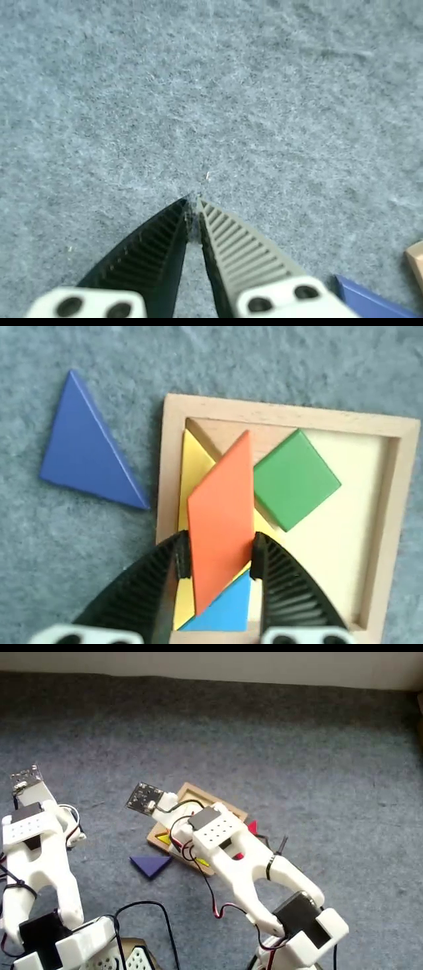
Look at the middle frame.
- distance between the tray at [278, 410] and the surface at [6, 550]: 14 centimetres
- shallower of the surface at [61, 490] and the surface at [339, 574]: the surface at [61, 490]
- distance from camera to the surface at [175, 378]: 13 centimetres
- extra depth of the surface at [233, 415] over the surface at [278, 565]: 3 centimetres
